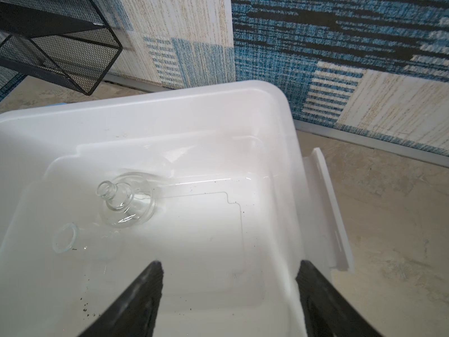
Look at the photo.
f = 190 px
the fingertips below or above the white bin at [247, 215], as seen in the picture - below
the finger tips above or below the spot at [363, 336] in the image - above
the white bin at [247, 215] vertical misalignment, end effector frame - 116 millimetres down
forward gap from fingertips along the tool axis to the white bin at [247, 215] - 177 millimetres
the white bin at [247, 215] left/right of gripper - right
